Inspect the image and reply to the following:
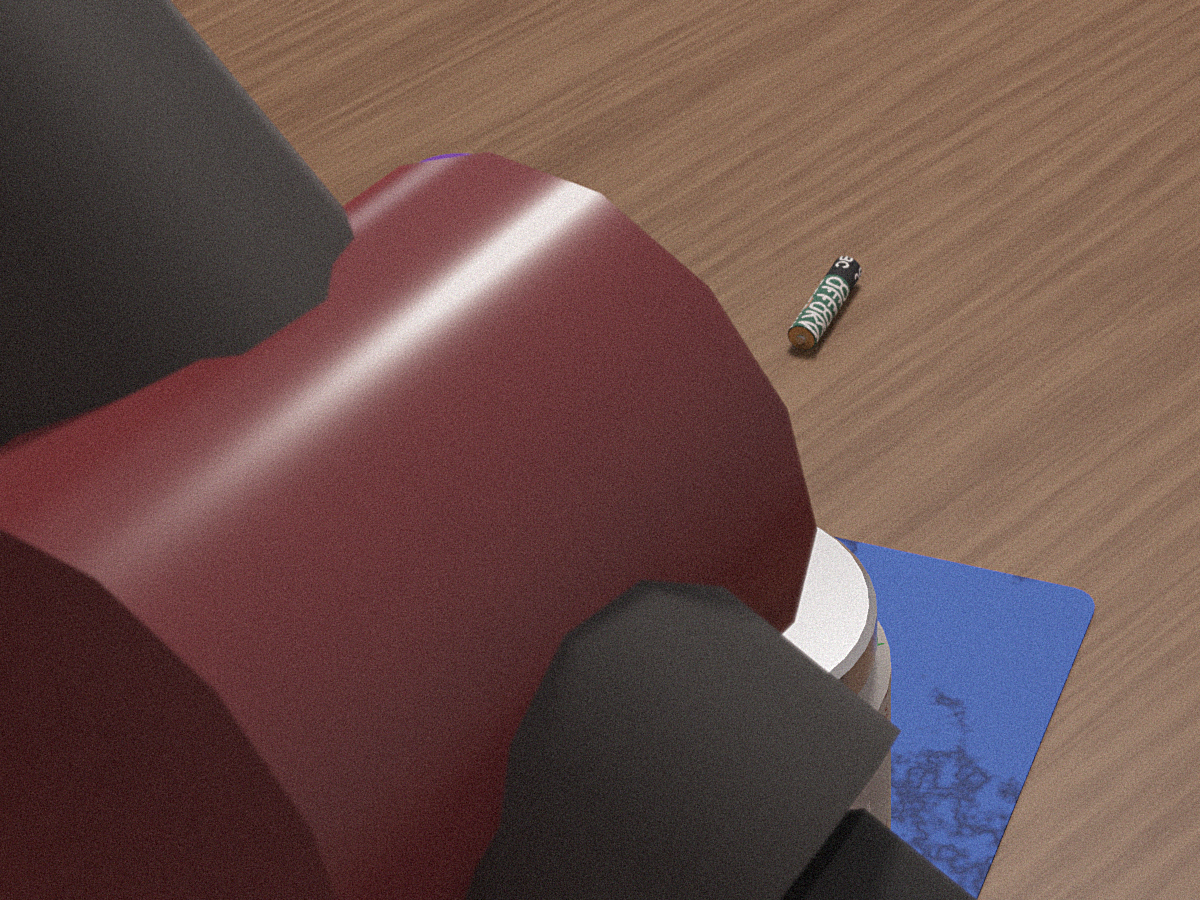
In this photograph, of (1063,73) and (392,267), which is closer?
(392,267)

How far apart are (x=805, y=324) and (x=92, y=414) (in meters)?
0.66

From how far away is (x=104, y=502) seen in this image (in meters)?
0.37

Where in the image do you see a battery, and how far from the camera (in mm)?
(824, 303), 1039 mm

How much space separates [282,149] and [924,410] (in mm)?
607

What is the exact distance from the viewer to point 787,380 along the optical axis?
40.25 inches

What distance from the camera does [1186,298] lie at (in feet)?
3.43

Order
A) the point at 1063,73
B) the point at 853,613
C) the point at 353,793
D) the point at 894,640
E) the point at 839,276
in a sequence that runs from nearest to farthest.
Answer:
the point at 353,793, the point at 853,613, the point at 894,640, the point at 839,276, the point at 1063,73

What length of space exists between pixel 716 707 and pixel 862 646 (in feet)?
1.07

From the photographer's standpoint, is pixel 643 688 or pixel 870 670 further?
pixel 870 670

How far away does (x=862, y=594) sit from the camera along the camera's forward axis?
2.372 feet

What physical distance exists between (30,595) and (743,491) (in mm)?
98

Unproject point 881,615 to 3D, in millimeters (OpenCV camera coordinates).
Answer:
(86, 51, 926)

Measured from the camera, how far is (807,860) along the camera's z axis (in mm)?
382

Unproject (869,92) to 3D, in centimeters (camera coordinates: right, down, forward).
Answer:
(10.3, -13.7, 116.1)

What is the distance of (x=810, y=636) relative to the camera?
28.05 inches

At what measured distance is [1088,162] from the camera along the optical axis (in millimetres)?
1115

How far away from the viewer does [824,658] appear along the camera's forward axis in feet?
2.32
